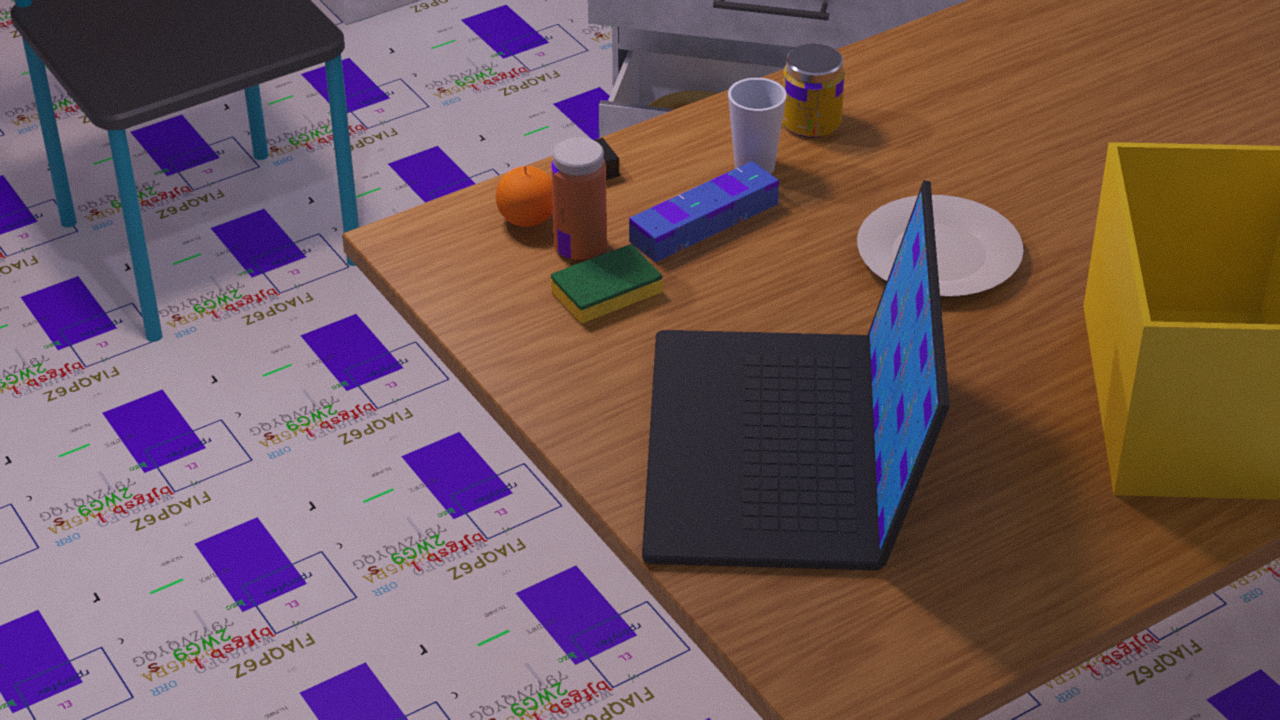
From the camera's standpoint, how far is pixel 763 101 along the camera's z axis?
2.720 metres

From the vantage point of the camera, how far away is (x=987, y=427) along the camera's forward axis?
2398 mm

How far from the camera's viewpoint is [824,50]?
9.086 ft

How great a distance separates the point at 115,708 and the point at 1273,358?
1.804m

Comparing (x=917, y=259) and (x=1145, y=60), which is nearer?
(x=917, y=259)

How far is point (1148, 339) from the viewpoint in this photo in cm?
218.7

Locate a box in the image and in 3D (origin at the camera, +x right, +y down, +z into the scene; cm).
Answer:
(703,211), at (7.2, -16.9, 262.5)

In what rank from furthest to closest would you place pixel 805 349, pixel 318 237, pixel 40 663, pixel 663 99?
pixel 318 237 → pixel 663 99 → pixel 40 663 → pixel 805 349

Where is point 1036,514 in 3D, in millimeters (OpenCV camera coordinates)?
(394, 154, 2300)

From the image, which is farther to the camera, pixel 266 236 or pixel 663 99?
pixel 266 236

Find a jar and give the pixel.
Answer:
(813,90)

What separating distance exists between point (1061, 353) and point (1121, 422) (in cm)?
21.4

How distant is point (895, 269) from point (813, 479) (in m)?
0.250

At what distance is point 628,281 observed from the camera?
2.544 m

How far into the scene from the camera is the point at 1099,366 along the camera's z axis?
95.60 inches

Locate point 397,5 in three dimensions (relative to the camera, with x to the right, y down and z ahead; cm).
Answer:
(-49.2, -72.0, 469.5)

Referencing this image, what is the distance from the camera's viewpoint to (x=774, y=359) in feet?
8.077

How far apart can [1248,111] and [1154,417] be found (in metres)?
0.727

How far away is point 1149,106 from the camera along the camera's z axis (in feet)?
9.325
